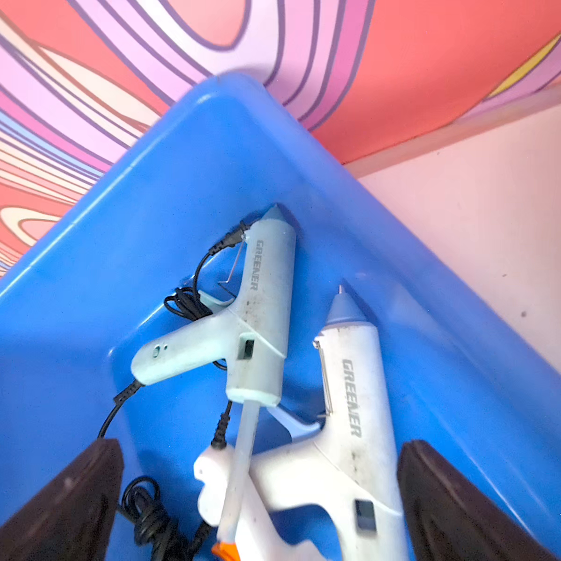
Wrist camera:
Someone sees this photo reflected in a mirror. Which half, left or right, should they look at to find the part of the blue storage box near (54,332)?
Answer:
right
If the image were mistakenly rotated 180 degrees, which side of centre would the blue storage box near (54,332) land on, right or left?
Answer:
right
